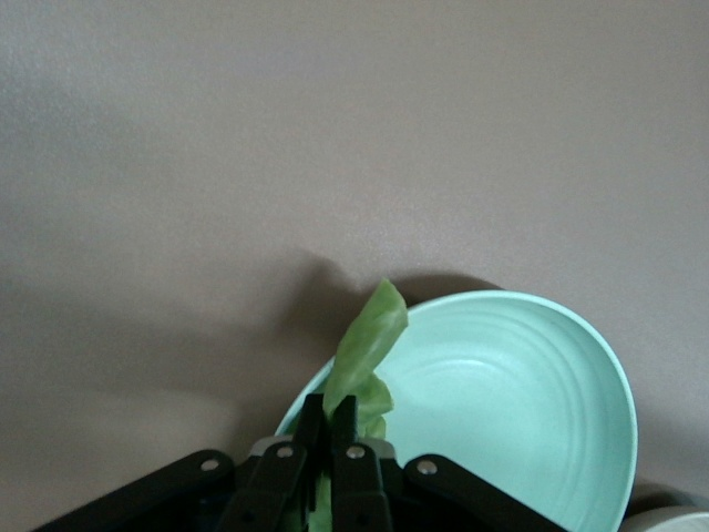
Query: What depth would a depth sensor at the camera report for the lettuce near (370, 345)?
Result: 15cm
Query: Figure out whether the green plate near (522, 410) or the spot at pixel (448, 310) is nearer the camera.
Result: the spot at pixel (448, 310)
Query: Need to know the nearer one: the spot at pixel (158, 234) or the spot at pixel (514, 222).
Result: the spot at pixel (158, 234)
